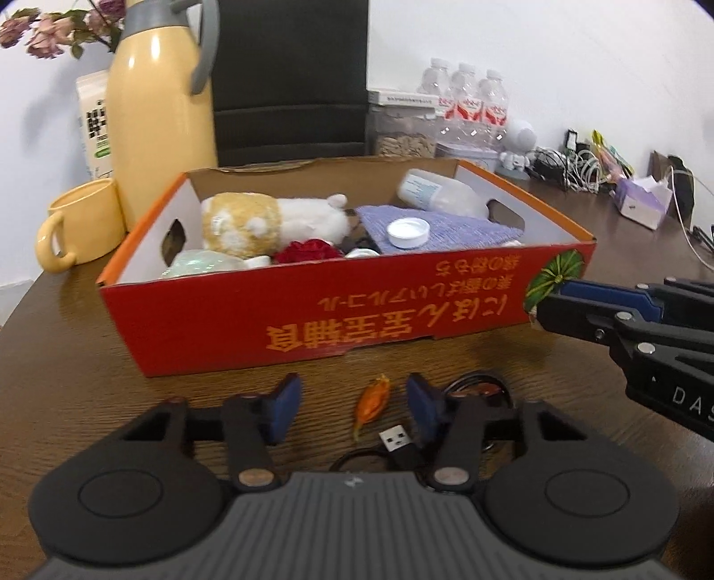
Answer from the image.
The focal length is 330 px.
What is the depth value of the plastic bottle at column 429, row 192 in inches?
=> roughly 12.4 inches
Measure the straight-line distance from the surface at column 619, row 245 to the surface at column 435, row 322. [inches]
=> roughly 15.9 inches
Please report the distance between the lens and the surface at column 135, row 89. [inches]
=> roughly 9.6 inches
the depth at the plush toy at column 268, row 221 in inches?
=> roughly 8.9 inches
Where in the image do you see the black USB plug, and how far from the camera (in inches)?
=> column 396, row 440, 5.8 inches
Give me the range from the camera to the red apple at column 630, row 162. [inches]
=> not in frame
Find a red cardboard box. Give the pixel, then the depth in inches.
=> column 313, row 308, 6.8 inches
